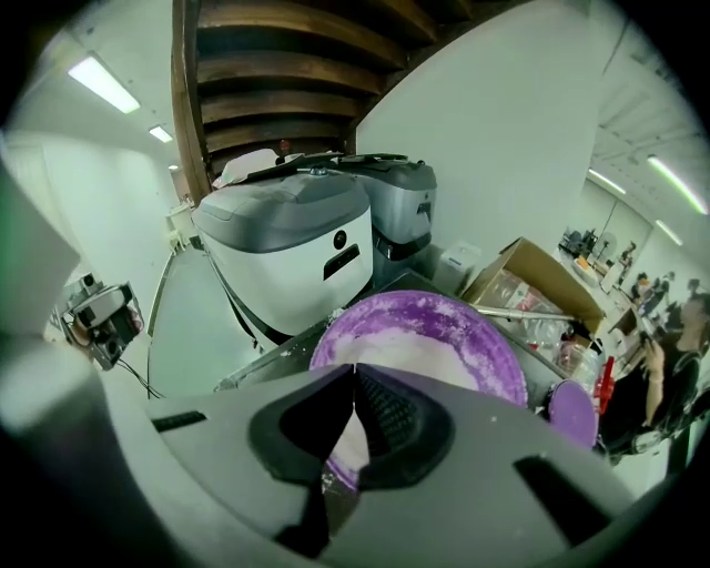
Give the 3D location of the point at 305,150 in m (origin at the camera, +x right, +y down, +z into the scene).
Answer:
(-0.430, -1.162, 1.228)

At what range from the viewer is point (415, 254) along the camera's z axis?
106.1 centimetres

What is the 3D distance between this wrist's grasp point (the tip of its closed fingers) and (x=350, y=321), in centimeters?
4.8

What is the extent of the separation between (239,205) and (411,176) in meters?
0.757

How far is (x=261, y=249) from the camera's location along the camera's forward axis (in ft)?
1.028

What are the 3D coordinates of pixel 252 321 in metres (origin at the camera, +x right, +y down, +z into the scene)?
(-0.332, 0.129, 0.490)

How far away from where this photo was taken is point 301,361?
10.53 inches

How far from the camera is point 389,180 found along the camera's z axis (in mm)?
723

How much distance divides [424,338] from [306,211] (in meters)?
0.332

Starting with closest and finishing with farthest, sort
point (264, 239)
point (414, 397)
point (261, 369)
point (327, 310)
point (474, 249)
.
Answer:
point (414, 397) → point (261, 369) → point (264, 239) → point (327, 310) → point (474, 249)

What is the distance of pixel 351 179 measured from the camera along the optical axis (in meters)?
0.418

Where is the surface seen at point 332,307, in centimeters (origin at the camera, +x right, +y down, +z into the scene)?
(-7.1, 8.5, 53.1)

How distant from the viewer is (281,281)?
373mm

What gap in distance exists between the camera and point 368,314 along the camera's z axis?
0.165 m

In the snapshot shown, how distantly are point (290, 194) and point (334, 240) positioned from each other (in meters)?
0.160

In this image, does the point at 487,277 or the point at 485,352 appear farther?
the point at 487,277

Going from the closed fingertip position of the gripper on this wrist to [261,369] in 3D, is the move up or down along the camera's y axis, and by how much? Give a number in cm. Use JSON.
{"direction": "down", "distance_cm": 10.1}

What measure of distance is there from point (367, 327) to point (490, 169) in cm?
116.2

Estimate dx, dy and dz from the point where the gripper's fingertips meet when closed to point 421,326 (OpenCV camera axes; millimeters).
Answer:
(86, 0, 80)

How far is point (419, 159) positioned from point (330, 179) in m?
1.008

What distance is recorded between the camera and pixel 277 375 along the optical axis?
0.245 meters

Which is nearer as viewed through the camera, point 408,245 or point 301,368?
point 301,368

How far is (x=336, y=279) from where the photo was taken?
0.497 m

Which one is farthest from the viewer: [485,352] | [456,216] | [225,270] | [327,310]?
[456,216]

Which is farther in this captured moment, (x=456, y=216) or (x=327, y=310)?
(x=456, y=216)

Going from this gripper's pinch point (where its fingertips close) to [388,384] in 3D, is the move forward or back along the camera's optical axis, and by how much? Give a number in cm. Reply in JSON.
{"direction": "back", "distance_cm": 3.2}

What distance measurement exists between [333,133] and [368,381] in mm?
1860
